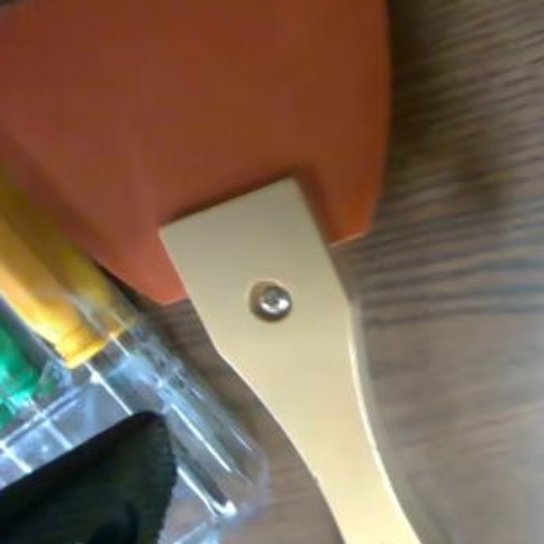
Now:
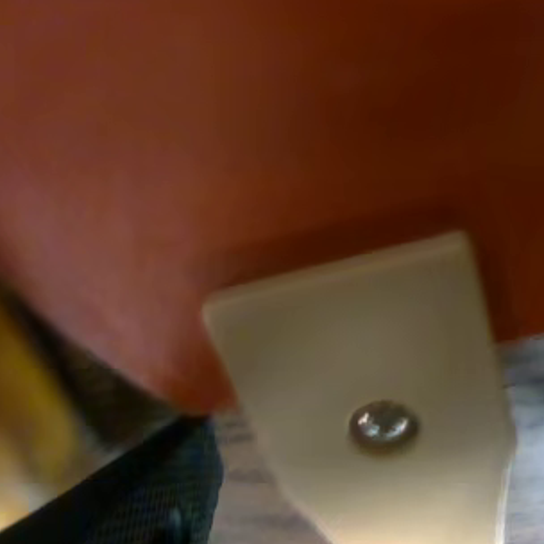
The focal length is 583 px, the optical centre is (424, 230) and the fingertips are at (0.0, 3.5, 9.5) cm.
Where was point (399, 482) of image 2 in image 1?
[286, 337]
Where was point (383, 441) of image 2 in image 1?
[275, 312]
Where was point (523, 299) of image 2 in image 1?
[346, 219]
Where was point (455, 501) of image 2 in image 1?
[320, 347]
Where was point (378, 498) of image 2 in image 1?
[270, 344]
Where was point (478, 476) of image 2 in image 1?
[327, 327]
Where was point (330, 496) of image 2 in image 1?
[241, 342]
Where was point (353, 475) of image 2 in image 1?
[258, 334]
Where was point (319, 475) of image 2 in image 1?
[237, 334]
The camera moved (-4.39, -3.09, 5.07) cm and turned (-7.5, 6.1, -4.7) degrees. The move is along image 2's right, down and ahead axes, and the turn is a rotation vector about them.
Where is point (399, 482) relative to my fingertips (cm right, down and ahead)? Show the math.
In image 1: (286, 337)
Lens distortion: small
Without the rotation = (286, 337) rotated by (7.5, -6.1, 4.7) degrees = (216, 247)
Disparity in y = 247 - 482 = -235 px
Pixels from centre = 247 - 230 = 17 px
Depth = (focal length * move down - pixels from centre * move ahead) / disparity = (583 * (-3.09) - 17 * 5.07) / (-235) = (-1801.47 - 86.19) / (-235) = -1887.66 / (-235) = 8.0 cm
Right of the camera = (x - centre x) * depth / focal length = (399 - 424) * 8.0 / 583 = -0.3 cm
Down from the camera = (y - centre y) * depth / focal length = (482 - 230) * 8.0 / 583 = 3.5 cm
From the fingertips = (right, down, depth) - fingertips = (-0.3, 3.5, 8.0) - (0.0, 3.5, 9.5) = (-0.3, 0.0, -1.5) cm
If I closed now, would that point be between the fingertips? yes
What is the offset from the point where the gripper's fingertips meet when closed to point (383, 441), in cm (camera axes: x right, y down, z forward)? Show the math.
In image 1: (275, 312)
Lens distortion: small
Without the rotation = (275, 312) rotated by (7.5, -6.1, 4.7) degrees = (205, 221)
Disparity in y = 221 - 441 = -220 px
Pixels from centre = 221 - 230 = -9 px
Depth = (focal length * move down - pixels from centre * move ahead) / disparity = (583 * (-3.09) - (-9) * 5.07) / (-220) = (-1801.47 - (-45.63)) / (-220) = -1755.84 / (-220) = 8.0 cm
Right of the camera = (x - centre x) * depth / focal length = (383 - 424) * 8.0 / 583 = -0.6 cm
Down from the camera = (y - centre y) * depth / focal length = (441 - 230) * 8.0 / 583 = 2.9 cm
From the fingertips = (right, down, depth) - fingertips = (-0.6, 2.9, 8.0) - (0.0, 3.5, 9.5) = (-0.6, -0.6, -1.5) cm
If I closed now, would that point be between the fingertips? maybe
